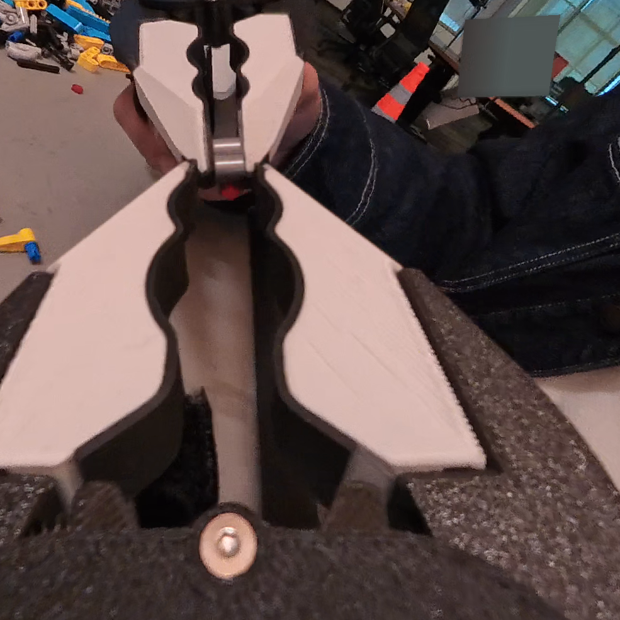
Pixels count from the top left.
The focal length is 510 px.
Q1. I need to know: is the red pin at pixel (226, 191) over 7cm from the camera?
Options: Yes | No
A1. Yes

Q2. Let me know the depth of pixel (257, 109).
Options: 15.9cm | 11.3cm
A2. 15.9cm

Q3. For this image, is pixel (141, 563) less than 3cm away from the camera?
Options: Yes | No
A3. No

